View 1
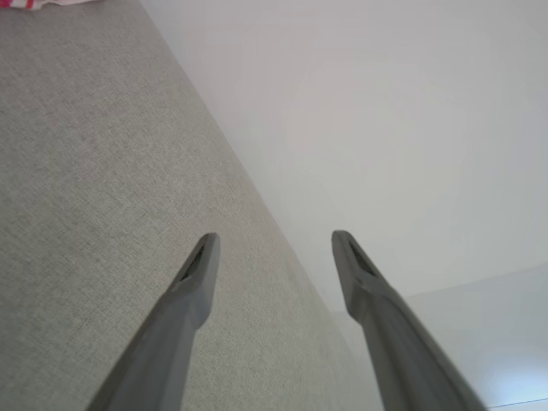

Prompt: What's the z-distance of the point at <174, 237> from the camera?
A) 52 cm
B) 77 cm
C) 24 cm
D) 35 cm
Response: C

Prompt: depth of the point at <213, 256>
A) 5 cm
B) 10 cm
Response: B

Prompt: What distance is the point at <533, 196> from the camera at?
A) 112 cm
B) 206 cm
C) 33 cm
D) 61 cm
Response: D

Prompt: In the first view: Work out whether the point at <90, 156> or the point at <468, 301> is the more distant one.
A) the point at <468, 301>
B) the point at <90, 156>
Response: A

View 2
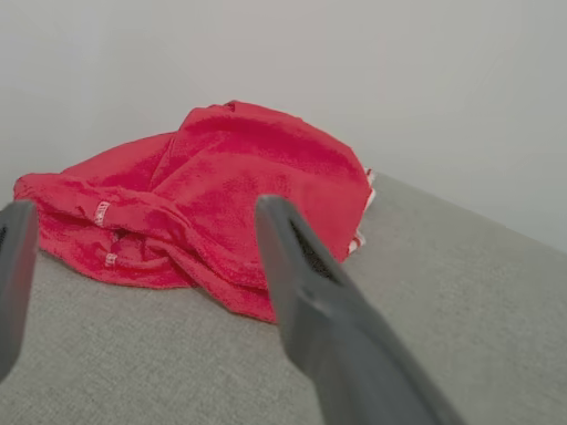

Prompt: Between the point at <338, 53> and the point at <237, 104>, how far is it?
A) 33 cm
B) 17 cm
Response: A

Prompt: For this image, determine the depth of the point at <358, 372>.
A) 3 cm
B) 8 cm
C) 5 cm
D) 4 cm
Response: B

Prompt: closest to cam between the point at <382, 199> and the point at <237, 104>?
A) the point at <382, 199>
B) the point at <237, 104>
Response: B

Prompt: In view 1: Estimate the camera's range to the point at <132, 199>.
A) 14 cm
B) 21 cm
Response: B

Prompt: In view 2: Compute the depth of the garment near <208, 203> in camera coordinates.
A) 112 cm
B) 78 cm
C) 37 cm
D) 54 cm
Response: C

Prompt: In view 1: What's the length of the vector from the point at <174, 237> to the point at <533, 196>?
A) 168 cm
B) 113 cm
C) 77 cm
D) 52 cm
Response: C

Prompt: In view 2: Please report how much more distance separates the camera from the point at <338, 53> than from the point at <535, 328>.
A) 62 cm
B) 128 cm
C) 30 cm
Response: C

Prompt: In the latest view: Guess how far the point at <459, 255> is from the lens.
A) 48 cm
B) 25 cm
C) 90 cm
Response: A

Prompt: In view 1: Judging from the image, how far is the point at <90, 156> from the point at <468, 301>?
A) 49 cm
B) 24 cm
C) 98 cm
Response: C

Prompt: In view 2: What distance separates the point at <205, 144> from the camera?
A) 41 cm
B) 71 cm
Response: A

